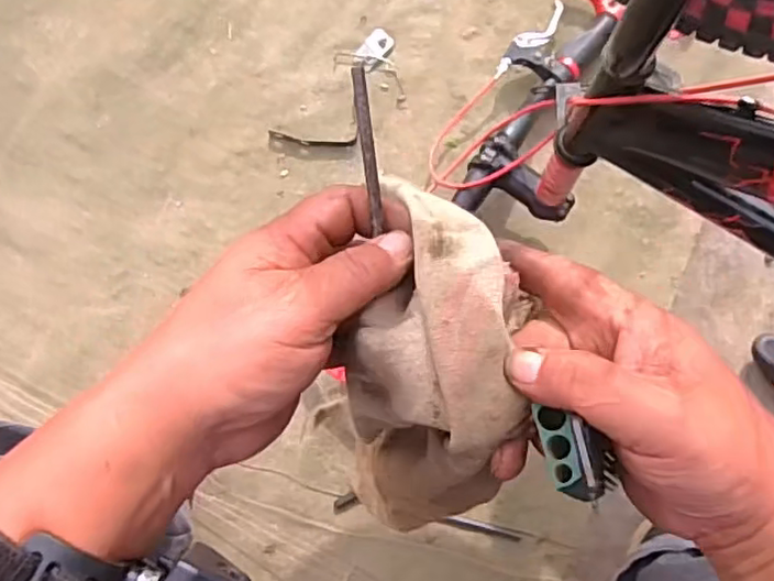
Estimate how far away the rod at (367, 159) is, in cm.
29.4
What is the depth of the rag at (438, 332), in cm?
29.4
